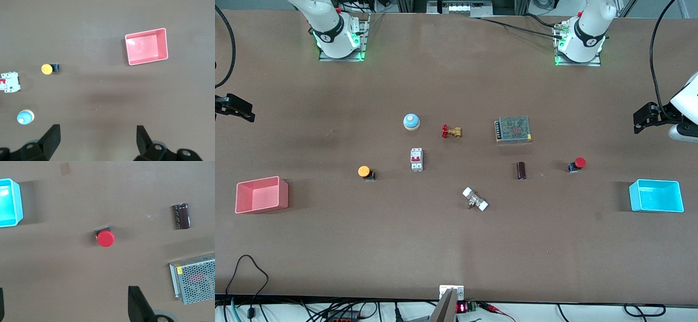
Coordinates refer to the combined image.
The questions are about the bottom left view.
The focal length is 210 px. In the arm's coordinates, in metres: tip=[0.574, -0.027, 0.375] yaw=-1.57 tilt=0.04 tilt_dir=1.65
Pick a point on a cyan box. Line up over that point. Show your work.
Cyan box: pixel (17, 203)
Going straight down, the gripper lands at: (82, 222)
Error right in the picture ~ -0.154 m
Error up in the picture ~ 0.056 m
Picture right, in the arm's axes = (cos(yaw), sin(yaw)) = (cos(-1.57), sin(-1.57)) = (0.001, -1.000)
Picture up, in the arm's axes = (-sin(yaw), cos(yaw)) = (1.000, 0.001)
Move = error right * picture right + error up * picture up = -0.154 * (0.001, -1.000) + 0.056 * (1.000, 0.001) = (0.056, 0.154) m
Goal = tip + move = (0.574, -0.027) + (0.056, 0.154) = (0.630, 0.127) m
Length of the move = sqrt(0.056**2 + 0.154**2) = 0.164 m
Lined up before moving (within 0.02 m)? 0.164 >= 0.02, so no
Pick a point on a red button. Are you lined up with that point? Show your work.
Red button: pixel (105, 237)
Going straight down, the gripper lands at: (82, 222)
Error right in the picture ~ 0.053 m
Error up in the picture ~ -0.026 m
Picture right, in the arm's axes = (cos(yaw), sin(yaw)) = (cos(-1.57), sin(-1.57)) = (0.001, -1.000)
Picture up, in the arm's axes = (-sin(yaw), cos(yaw)) = (1.000, 0.001)
Move = error right * picture right + error up * picture up = 0.053 * (0.001, -1.000) + (-0.026) * (1.000, 0.001) = (-0.026, -0.053) m
Goal = tip + move = (0.574, -0.027) + (-0.026, -0.053) = (0.548, -0.080) m
Length of the move = sqrt((-0.026)**2 + (-0.053)**2) = 0.059 m
Lined up (within 0.02 m)? 0.059 >= 0.02, so no
